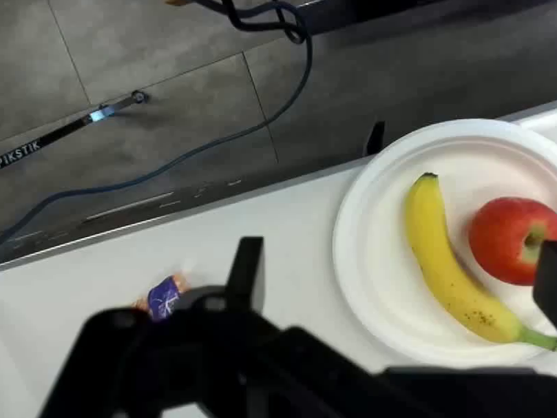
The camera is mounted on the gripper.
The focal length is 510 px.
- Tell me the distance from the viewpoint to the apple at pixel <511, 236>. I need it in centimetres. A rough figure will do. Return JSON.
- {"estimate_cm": 38}
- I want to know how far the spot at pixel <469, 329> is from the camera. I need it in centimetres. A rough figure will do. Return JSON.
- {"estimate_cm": 44}
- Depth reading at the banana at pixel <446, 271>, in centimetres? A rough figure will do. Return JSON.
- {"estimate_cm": 42}
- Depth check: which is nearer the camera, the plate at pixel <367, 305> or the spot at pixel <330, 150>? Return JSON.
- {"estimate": "plate at pixel <367, 305>"}
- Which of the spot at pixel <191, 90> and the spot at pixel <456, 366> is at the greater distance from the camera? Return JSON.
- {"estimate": "spot at pixel <191, 90>"}
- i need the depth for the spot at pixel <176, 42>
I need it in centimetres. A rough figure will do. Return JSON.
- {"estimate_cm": 140}
